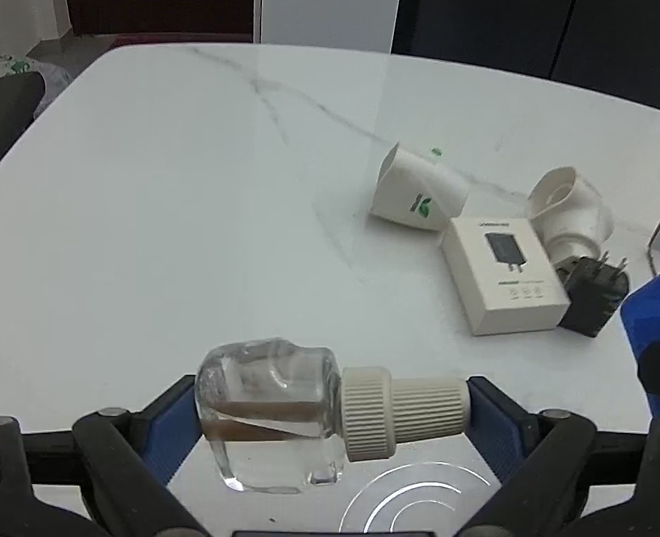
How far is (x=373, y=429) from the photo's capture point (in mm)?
129

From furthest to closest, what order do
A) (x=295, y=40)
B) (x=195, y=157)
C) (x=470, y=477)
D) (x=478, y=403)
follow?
(x=295, y=40)
(x=195, y=157)
(x=470, y=477)
(x=478, y=403)

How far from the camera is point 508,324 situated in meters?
0.297

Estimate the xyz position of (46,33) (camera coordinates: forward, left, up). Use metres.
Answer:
(1.917, 1.264, 1.042)

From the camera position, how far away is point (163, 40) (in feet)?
6.724

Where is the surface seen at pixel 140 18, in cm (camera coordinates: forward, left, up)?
(202.4, 83.9, 110.3)

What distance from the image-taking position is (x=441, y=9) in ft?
3.944

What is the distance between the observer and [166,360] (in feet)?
0.902

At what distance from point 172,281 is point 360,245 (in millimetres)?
123

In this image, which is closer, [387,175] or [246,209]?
[387,175]

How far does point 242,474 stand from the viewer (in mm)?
138

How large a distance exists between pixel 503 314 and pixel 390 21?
1.130 m

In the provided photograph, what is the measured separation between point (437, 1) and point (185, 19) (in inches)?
51.01

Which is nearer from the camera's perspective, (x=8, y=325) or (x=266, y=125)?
(x=8, y=325)

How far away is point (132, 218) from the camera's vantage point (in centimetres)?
34.7

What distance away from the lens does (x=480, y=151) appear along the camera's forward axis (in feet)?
1.439

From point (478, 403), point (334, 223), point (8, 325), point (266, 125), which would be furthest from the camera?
point (266, 125)

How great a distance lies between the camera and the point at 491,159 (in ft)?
1.414

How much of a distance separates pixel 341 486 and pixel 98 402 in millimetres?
134

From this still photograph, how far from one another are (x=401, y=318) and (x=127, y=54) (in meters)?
0.431

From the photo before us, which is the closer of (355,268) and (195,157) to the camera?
(355,268)

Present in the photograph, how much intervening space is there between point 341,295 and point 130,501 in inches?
9.85

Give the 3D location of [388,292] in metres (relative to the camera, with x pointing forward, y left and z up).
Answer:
(0.320, -0.036, -0.015)
